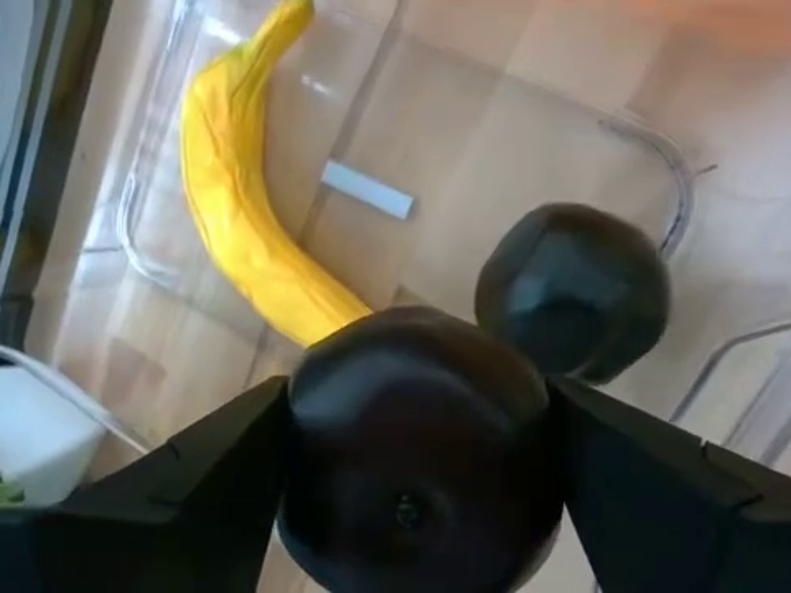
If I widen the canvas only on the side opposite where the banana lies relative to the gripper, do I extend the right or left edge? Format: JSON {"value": "right"}
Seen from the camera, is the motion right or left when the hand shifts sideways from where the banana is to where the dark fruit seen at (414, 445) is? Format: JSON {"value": "right"}
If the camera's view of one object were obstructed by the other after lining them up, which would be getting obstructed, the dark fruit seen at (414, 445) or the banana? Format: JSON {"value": "the banana"}
